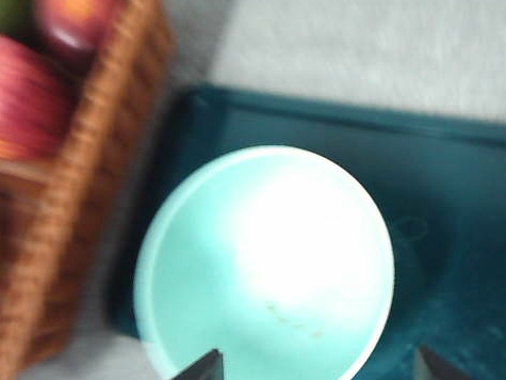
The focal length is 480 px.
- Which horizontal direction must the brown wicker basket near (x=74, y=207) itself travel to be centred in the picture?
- right
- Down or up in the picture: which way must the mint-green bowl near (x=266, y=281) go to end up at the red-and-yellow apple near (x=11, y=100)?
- up
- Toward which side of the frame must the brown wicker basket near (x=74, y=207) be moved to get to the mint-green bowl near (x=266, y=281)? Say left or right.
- right
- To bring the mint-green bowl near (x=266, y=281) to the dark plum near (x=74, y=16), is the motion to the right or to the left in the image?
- left
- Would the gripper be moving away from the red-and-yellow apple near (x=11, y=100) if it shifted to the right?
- yes
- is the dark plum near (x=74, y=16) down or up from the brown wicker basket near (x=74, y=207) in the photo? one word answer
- up
